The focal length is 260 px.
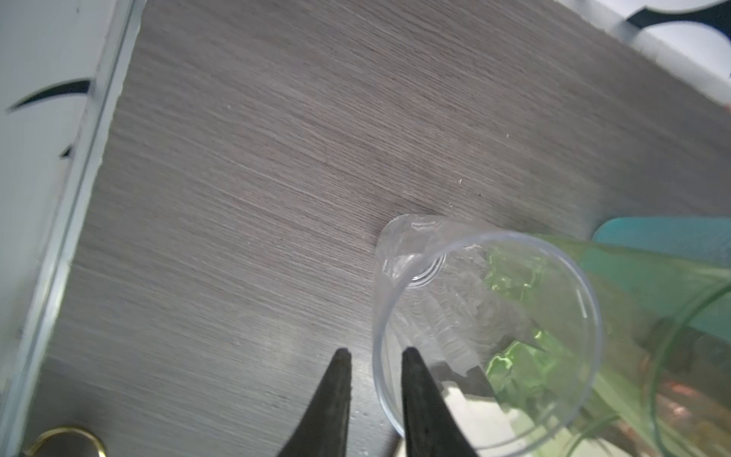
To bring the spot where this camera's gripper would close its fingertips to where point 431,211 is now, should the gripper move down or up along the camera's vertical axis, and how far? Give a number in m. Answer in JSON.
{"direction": "up", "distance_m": 0.057}

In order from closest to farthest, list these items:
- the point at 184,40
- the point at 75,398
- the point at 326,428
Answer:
the point at 326,428, the point at 184,40, the point at 75,398

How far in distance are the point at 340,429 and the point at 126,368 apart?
25.6cm

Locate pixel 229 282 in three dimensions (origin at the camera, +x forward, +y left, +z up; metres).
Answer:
(0.215, 0.121, -0.049)

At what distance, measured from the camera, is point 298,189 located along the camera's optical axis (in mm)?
209

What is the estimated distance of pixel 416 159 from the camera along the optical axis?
21.3cm

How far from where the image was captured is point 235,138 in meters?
0.20

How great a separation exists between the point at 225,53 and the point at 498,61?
8.47 inches

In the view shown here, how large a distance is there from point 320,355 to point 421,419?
0.19 meters

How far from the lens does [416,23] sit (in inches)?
7.87

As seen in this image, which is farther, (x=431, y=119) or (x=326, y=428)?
(x=431, y=119)

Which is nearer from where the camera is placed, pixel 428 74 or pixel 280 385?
pixel 428 74

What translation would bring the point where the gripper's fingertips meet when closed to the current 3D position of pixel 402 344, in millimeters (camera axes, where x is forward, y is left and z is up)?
(56, -18, -19)

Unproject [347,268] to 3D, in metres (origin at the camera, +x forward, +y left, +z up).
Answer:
(0.220, 0.022, -0.039)

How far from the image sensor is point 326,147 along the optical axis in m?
0.21

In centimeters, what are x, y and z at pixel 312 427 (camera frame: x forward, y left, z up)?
(6.0, 1.4, -4.6)

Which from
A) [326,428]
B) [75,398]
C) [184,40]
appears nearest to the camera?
[326,428]

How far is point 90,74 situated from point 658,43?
48.4 centimetres

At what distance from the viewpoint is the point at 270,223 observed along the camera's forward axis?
21.1cm

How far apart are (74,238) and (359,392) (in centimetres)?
27.8

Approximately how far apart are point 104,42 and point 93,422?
0.30 metres

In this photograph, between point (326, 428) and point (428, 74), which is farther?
point (428, 74)

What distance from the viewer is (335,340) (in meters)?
0.23

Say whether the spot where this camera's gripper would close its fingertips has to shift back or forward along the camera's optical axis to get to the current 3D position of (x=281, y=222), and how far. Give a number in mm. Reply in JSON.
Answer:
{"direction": "forward", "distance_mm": 116}

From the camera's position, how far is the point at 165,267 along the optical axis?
0.688 feet

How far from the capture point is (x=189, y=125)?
0.648ft

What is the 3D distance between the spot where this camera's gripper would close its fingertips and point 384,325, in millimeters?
35
